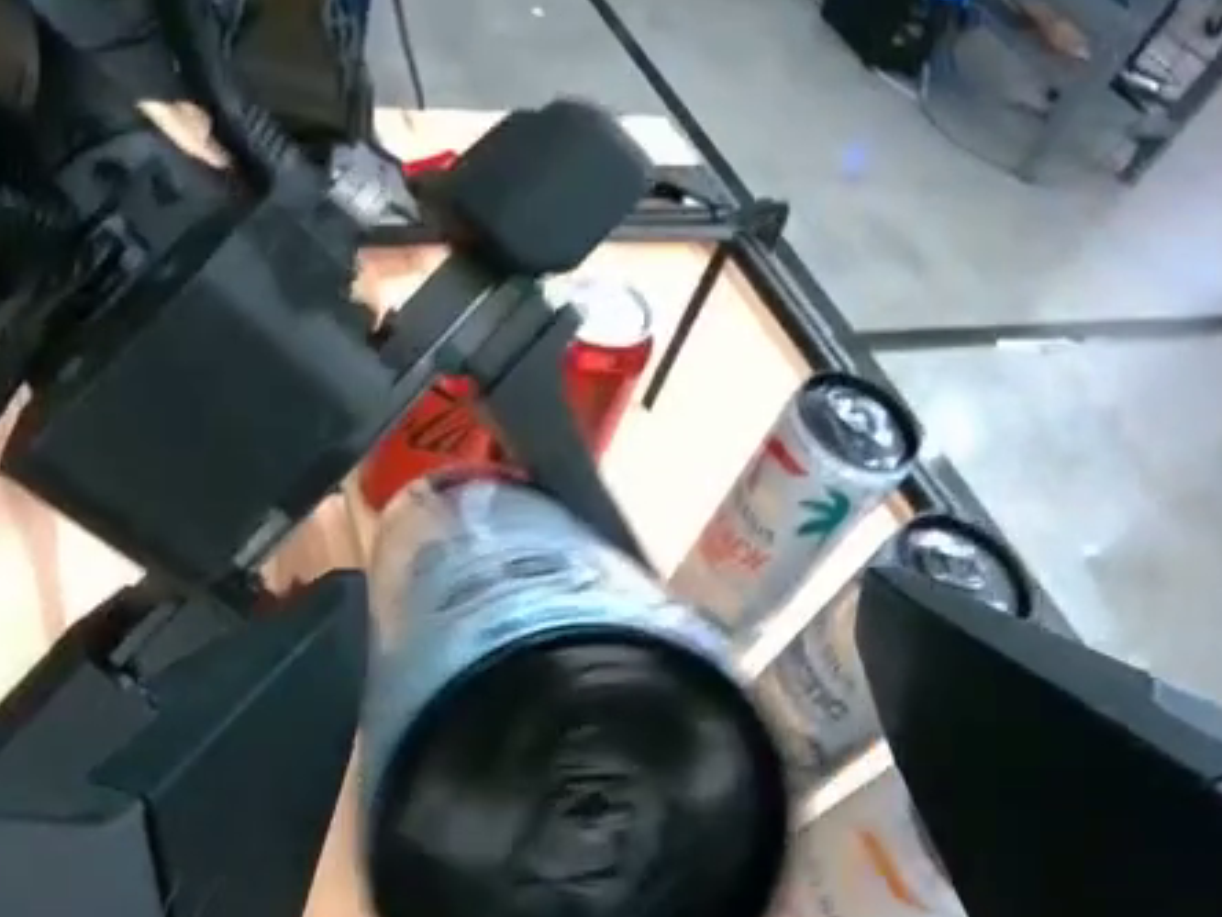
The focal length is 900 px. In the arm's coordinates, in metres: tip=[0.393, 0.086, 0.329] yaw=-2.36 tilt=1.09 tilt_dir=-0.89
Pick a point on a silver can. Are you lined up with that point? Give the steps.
Silver can: at (816, 700)
Going straight down, the gripper lands at: (613, 661)
Error right in the picture ≈ 0.143 m
Error up in the picture ≈ 0.110 m (measured in the arm's xy plane; from this camera angle, the point appears below the landing spot)
Picture right, in the arm's axes = (cos(yaw), sin(yaw)) = (cos(-2.36), sin(-2.36)) = (-0.710, -0.704)
Picture up, in the arm's axes = (-sin(yaw), cos(yaw)) = (0.704, -0.710)
Move = error right × picture right + error up × picture up = 0.143 × (-0.710, -0.704) + 0.110 × (0.704, -0.710) = (-0.024, -0.179) m
New position = tip + move = (0.393, 0.086) + (-0.024, -0.179) = (0.369, -0.093) m
Distance to move = √((-0.024)² + (-0.179)²) = 0.181 m
Lined up (within 0.02 m)? 0.181 ≥ 0.02, so no
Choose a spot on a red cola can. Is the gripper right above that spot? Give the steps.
Red cola can: at (436, 439)
Going straight down, the gripper lands at: (613, 661)
Error right in the picture ≈ -0.022 m
Error up in the picture ≈ 0.215 m
Picture right, in the arm's axes = (cos(yaw), sin(yaw)) = (cos(-2.36), sin(-2.36)) = (-0.710, -0.704)
Picture up, in the arm's axes = (-sin(yaw), cos(yaw)) = (0.704, -0.710)
Move = error right × picture right + error up × picture up = -0.022 × (-0.710, -0.704) + 0.215 × (0.704, -0.710) = (0.167, -0.137) m
New position = tip + move = (0.393, 0.086) + (0.167, -0.137) = (0.560, -0.051) m
Distance to move = √(0.167² + (-0.137)²) = 0.216 m
Lined up (within 0.02 m)? 0.216 ≥ 0.02, so no
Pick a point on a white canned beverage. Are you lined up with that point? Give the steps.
White canned beverage: at (835, 458)
Going straight down, the gripper lands at: (613, 661)
Error right in the picture ≈ 0.132 m
Error up in the picture ≈ 0.176 m
Picture right, in the arm's axes = (cos(yaw), sin(yaw)) = (cos(-2.36), sin(-2.36)) = (-0.710, -0.704)
Picture up, in the arm's axes = (-sin(yaw), cos(yaw)) = (0.704, -0.710)
Move = error right × picture right + error up × picture up = 0.132 × (-0.710, -0.704) + 0.176 × (0.704, -0.710) = (0.030, -0.218) m
New position = tip + move = (0.393, 0.086) + (0.030, -0.218) = (0.423, -0.132) m
Distance to move = √(0.030² + (-0.218)²) = 0.220 m
Lined up (within 0.02 m)? 0.220 ≥ 0.02, so no
